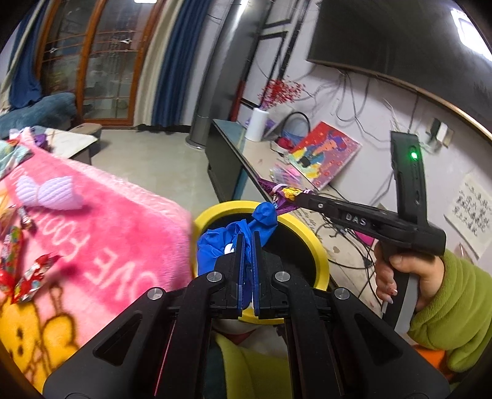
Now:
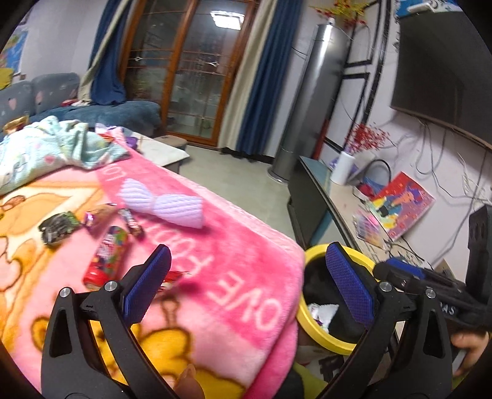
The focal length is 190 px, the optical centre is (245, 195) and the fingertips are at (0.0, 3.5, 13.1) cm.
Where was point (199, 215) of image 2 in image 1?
[70, 195]
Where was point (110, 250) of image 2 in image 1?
[8, 249]
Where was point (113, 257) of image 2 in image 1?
[11, 255]
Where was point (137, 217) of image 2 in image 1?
[32, 212]
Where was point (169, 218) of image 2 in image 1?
[51, 204]
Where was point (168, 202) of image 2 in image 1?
[46, 189]
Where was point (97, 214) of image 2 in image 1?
[1, 219]
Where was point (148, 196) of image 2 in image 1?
[33, 188]
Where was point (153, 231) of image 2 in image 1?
[43, 222]
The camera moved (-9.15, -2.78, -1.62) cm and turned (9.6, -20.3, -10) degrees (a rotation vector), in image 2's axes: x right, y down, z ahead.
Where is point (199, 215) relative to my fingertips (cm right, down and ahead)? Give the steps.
Same point in image 1: (70, 195)
Lens distortion: too large to triangulate
Depth by eye ≈ 25.3 cm
Right of the camera ≈ -6.4 cm
Down from the camera ≈ 2.7 cm
From the fingertips = (right, down, depth) - fingertips = (-6.4, 2.7, 25.3) - (0.0, 3.5, 13.1) = (-6.4, -0.8, 12.2) cm
If I closed now, would that point be between the fingertips? no
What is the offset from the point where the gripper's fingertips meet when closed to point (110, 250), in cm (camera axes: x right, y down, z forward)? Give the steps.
Same point in image 1: (8, 249)
Lens distortion: too large to triangulate
Depth by eye ≈ 17.1 cm
Right of the camera ≈ -15.6 cm
Down from the camera ≈ 6.3 cm
From the fingertips = (right, down, depth) - fingertips = (-15.6, 6.3, 17.1) - (0.0, 3.5, 13.1) = (-15.6, 2.8, 4.0) cm
If I closed now, would that point be between the fingertips? no
